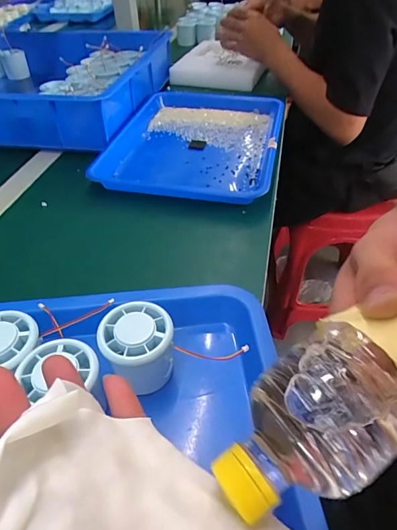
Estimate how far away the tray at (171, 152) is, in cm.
63.3
